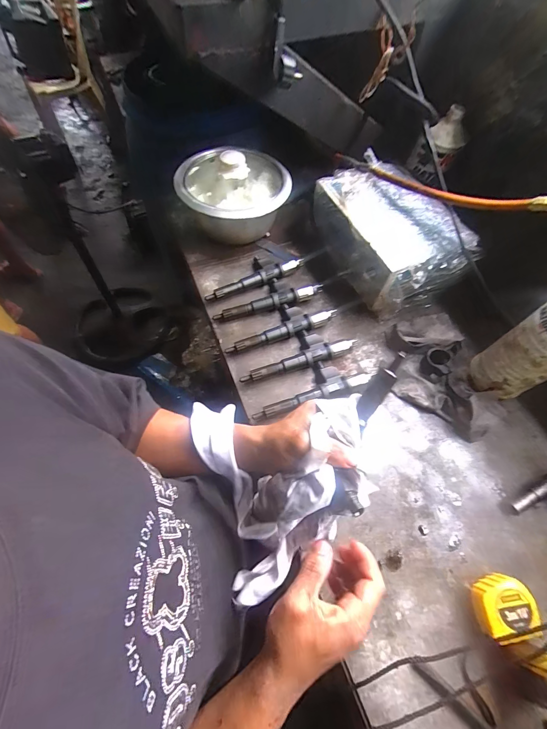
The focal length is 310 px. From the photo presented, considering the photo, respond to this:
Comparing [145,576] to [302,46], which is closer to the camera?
[145,576]

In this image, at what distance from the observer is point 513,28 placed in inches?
18.60

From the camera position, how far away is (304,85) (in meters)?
0.497

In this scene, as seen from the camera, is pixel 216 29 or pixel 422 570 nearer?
pixel 422 570

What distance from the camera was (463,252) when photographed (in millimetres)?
534

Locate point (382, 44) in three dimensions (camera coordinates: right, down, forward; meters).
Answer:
(0.171, -0.502, 0.491)

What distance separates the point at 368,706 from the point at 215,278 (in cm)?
65.2

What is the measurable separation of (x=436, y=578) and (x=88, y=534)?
1.412 ft

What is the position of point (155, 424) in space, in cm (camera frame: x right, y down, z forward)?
(-13.7, 7.0, 36.5)

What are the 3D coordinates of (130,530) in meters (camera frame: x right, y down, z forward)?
(-0.092, 0.107, 0.202)

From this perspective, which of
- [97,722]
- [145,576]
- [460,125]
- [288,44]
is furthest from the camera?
[460,125]

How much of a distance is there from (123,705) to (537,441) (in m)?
0.605

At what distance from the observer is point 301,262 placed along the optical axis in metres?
0.638

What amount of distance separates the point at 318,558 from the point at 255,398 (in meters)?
0.264

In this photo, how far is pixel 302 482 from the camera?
29.7 centimetres

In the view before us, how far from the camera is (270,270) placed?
24.28 inches

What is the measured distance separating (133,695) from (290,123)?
77.0cm

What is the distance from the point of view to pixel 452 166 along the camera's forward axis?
593 millimetres

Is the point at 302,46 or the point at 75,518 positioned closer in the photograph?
the point at 75,518

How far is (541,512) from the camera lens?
0.448 metres

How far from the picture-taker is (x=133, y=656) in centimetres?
17.8

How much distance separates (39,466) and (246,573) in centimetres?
25.2

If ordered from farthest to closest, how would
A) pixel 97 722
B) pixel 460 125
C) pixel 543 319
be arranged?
pixel 460 125 → pixel 543 319 → pixel 97 722
